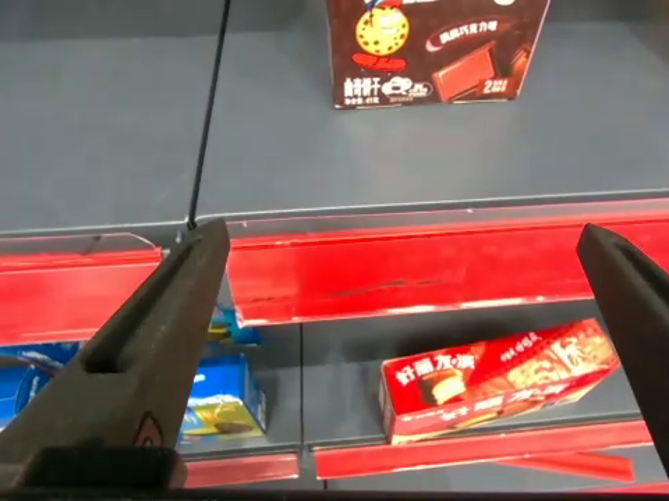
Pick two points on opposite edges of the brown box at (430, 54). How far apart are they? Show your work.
Physical size: about 8.8 cm
Edge pixels: (332, 54), (531, 54)
Size in pixels = 531 - 332 = 199 px
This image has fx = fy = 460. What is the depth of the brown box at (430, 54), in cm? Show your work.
Depth = focal length * physical size / size in pixels = 460 * 8.8 / 199 = 20.3 cm
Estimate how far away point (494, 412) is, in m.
0.470
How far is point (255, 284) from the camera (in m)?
0.188
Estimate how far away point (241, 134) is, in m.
0.205
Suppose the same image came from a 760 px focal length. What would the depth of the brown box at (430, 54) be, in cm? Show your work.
Depth = focal length * physical size / size in pixels = 760 * 8.8 / 199 = 33.6 cm
